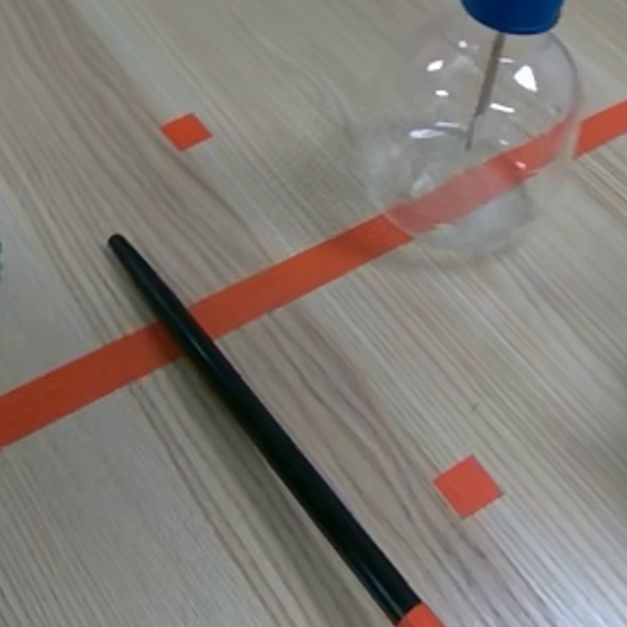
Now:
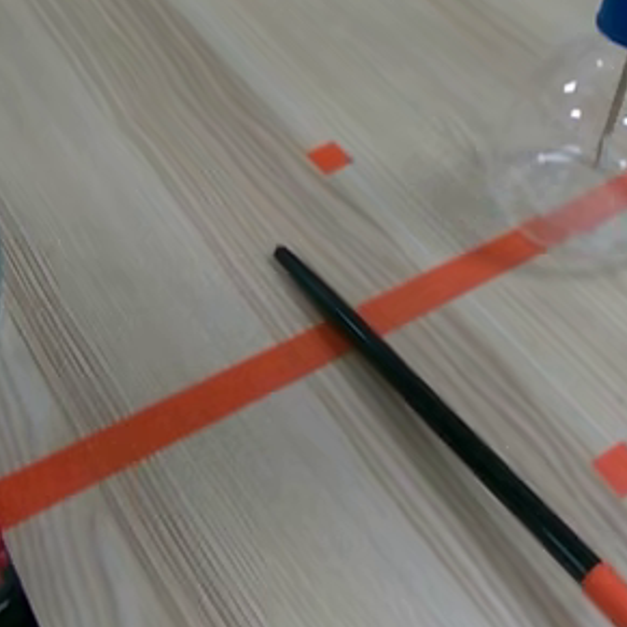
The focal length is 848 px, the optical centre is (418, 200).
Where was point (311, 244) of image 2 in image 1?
[153, 231]
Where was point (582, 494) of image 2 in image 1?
[420, 515]
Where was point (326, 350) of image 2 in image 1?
[156, 353]
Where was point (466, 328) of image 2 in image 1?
[314, 326]
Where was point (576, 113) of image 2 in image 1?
[442, 92]
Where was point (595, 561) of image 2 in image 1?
[414, 602]
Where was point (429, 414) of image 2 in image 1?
[255, 432]
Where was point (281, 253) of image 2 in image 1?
[116, 242]
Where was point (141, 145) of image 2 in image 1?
out of view
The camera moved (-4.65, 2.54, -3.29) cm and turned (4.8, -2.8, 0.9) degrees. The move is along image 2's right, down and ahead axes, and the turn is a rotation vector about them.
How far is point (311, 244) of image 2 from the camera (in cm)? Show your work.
Match in image 1: (153, 231)
Lens distortion: small
With the camera's turn undone = (153, 231) rotated by (-4.8, 2.8, -0.9) degrees = (197, 305)
Disparity in x = 197 - 311 = -114 px
Pixels from centre = 197 - 418 = -221 px
Depth = (focal length × move right - pixels from centre × move ahead) / disparity = (848 × (-4.65) - (-221) × (-3.29)) / (-114) = (-3943.2 - 727.09) / (-114) = -4670.29 / (-114) = 41.0 cm
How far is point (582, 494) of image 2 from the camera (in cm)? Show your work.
Match in image 1: (420, 515)
Lens distortion: small
With the camera's turn undone = (420, 515) rotated by (-4.8, 2.8, -0.9) degrees = (468, 599)
Disparity in x = 468 - 582 = -114 px
Pixels from centre = 468 - 418 = 50 px
Depth = (focal length × move right - pixels from centre × move ahead) / disparity = (848 × (-4.65) - 50 × (-3.29)) / (-114) = (-3943.2 - (-164.5)) / (-114) = -3778.7 / (-114) = 33.1 cm
